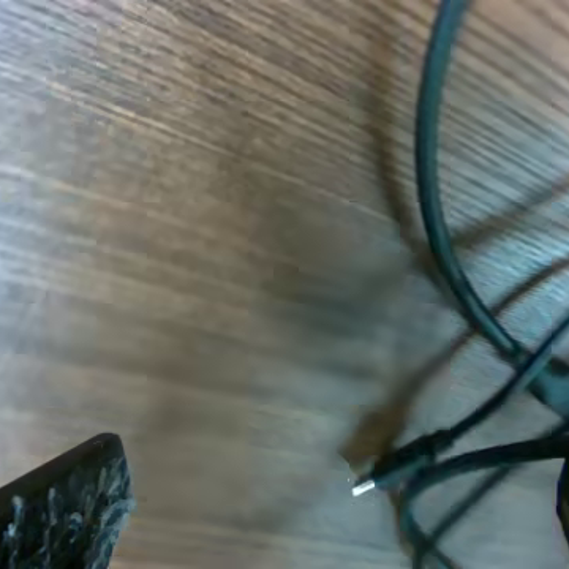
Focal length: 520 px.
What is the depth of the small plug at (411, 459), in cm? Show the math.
Real size ≈ 3.0 cm
Opposite edges: (352, 489), (451, 439)
Size in pixels = √((451 - 352)² + (489 - 439)²) = 111 px
Distance from the camera = focal length × real size / size in pixels = 520 × 3.0 / 111 = 14.1 cm
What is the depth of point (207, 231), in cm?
9.6
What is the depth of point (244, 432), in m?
0.118
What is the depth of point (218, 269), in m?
0.100
